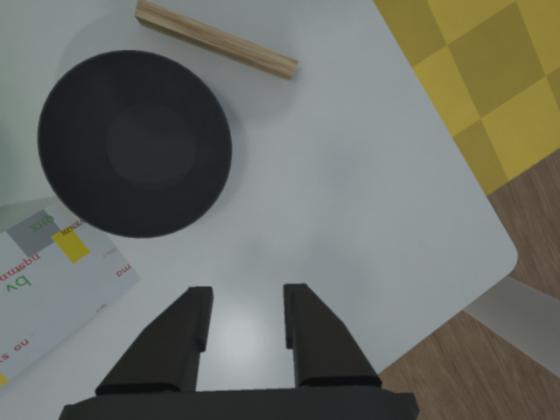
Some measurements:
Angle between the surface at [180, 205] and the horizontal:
53°
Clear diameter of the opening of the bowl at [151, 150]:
9.5 centimetres
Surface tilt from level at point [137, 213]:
56°
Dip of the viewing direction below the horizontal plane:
76°
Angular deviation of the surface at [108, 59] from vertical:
8°
